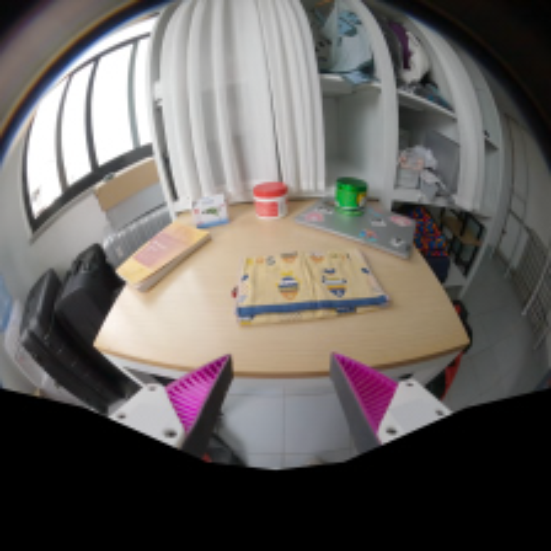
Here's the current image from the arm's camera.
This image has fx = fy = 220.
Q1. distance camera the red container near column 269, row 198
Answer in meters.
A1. 0.552 meters from the camera.

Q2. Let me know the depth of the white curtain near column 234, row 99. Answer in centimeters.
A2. That's 47.0 centimeters.

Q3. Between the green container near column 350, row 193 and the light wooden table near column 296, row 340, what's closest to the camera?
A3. The light wooden table sits closer.

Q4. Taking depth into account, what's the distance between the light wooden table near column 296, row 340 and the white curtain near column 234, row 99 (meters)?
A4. Estimated: 0.658 meters.

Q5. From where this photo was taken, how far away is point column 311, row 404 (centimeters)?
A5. 83.4 centimeters or so.

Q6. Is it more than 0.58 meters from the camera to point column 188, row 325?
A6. No.

